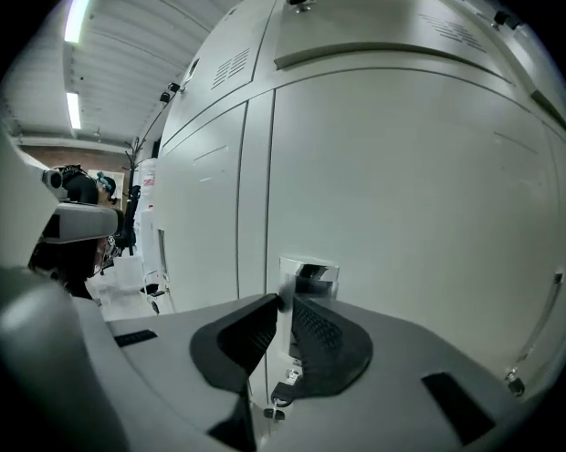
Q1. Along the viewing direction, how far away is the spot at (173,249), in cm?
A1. 18.0 cm

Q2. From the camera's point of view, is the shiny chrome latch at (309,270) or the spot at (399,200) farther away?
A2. The shiny chrome latch at (309,270)

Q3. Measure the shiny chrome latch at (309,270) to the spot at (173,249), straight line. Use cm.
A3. 20.5 cm

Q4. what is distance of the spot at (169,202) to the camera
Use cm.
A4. 18.2 cm

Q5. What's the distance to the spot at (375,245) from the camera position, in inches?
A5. 2.8 in

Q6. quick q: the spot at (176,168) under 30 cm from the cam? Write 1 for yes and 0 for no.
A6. 1

